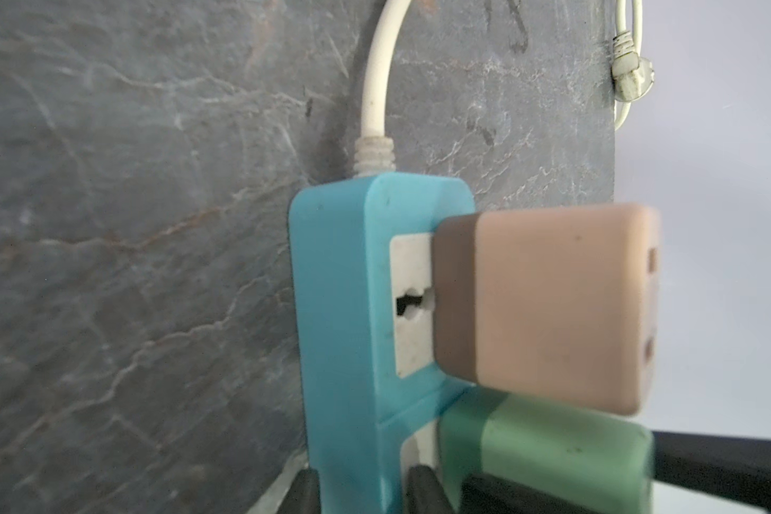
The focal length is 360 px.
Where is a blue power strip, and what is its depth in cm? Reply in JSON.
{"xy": [366, 409], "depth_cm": 8.8}
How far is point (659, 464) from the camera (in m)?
0.091
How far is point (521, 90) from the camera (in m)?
0.200
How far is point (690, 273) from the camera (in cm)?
37.3
